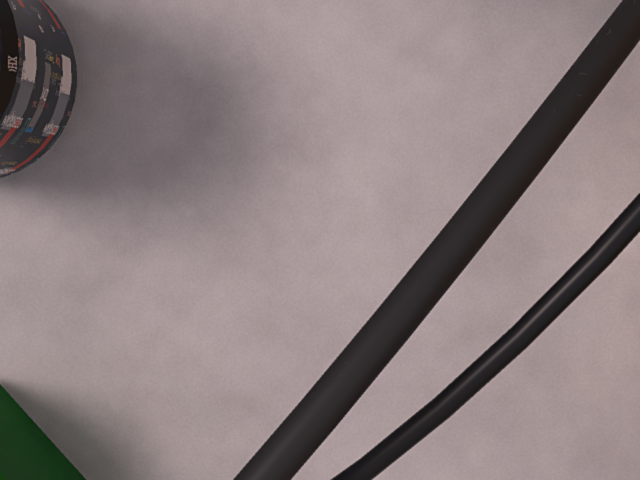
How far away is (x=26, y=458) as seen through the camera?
0.435 metres

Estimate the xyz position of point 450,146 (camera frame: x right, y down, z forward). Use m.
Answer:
(0.053, -0.038, 0.467)

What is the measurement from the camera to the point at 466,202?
28.2 centimetres

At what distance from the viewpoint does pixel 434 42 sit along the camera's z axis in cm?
46.5

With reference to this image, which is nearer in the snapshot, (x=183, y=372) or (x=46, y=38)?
(x=46, y=38)

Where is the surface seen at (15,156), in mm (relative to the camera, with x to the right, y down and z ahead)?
(-114, -31, 426)

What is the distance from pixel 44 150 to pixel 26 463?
0.123m

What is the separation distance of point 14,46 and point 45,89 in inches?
1.65

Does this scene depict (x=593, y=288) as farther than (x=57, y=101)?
Yes

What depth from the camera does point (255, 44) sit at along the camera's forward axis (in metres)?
0.465

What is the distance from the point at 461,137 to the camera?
46.7 centimetres

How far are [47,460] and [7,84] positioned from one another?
0.161 m

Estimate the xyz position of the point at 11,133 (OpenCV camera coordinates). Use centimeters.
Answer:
(-10.7, -3.7, 39.4)

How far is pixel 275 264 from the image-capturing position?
469 millimetres

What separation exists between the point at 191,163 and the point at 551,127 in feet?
0.691

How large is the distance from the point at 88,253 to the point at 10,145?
77 millimetres

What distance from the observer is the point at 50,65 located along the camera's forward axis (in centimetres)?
41.4

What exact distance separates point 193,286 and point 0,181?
0.295ft

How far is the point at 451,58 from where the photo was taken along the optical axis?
465 mm

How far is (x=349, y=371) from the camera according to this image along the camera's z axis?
0.877 ft
